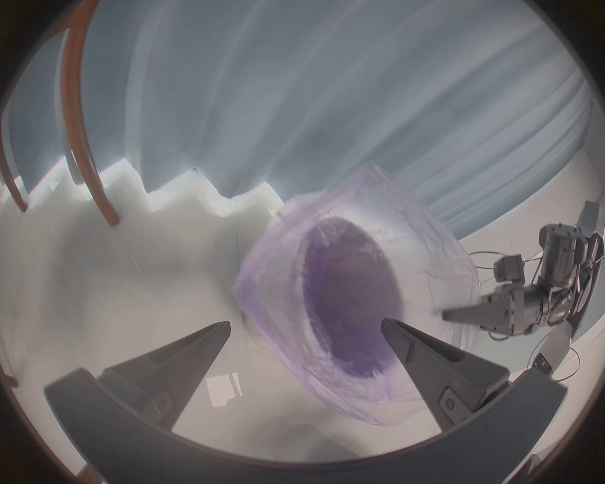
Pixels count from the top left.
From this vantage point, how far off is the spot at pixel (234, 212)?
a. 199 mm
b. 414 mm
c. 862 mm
b

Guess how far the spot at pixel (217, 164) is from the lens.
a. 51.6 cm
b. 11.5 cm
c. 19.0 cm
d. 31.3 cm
d

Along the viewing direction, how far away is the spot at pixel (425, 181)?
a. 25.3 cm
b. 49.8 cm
b

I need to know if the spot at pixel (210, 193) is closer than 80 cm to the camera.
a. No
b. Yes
b

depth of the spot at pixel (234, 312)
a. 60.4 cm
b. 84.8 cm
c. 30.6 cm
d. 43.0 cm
c

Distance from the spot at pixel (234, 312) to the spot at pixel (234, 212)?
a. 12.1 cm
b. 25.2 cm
b

